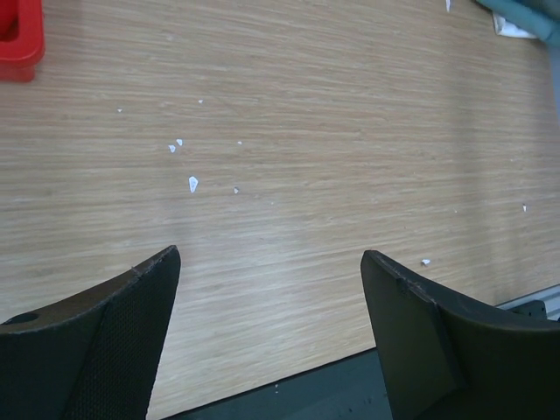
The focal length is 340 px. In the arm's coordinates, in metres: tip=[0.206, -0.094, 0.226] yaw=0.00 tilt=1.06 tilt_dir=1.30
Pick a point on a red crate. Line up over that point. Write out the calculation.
Red crate: at (22, 37)
Going straight down, the gripper lands at: (181, 254)
Error right in the image ≈ -0.126 m
Error up in the image ≈ 0.146 m
Image right, in the arm's axes = (cos(yaw), sin(yaw)) = (cos(0.00), sin(0.00)) = (1.000, 0.000)
Image up, in the arm's axes = (-sin(yaw), cos(yaw)) = (0.000, 1.000)
Move = error right × image right + error up × image up = -0.126 × (1.000, 0.000) + 0.146 × (0.000, 1.000) = (-0.126, 0.146) m
New position = tip + move = (0.206, -0.094) + (-0.126, 0.146) = (0.080, 0.052) m
Distance to move = √((-0.126)² + 0.146²) = 0.193 m
Lined up before moving (within 0.02 m)? 0.193 ≥ 0.02, so no
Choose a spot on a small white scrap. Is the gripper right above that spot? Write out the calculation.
Small white scrap: at (193, 183)
Going straight down, the gripper lands at: (181, 254)
Error right in the image ≈ 0.010 m
Error up in the image ≈ 0.072 m
Image right, in the arm's axes = (cos(yaw), sin(yaw)) = (cos(0.00), sin(0.00)) = (1.000, 0.000)
Image up, in the arm's axes = (-sin(yaw), cos(yaw)) = (0.000, 1.000)
Move = error right × image right + error up × image up = 0.010 × (1.000, 0.000) + 0.072 × (0.000, 1.000) = (0.010, 0.072) m
New position = tip + move = (0.206, -0.094) + (0.010, 0.072) = (0.216, -0.022) m
Distance to move = √(0.010² + 0.072²) = 0.073 m
Lined up (within 0.02 m)? 0.073 ≥ 0.02, so no
